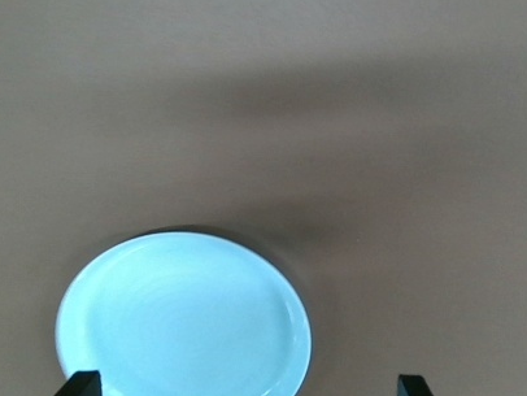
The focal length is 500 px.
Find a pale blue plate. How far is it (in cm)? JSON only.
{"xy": [194, 329], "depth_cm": 38.5}
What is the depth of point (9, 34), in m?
0.31
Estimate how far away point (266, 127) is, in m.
0.33
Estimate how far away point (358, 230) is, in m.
0.36
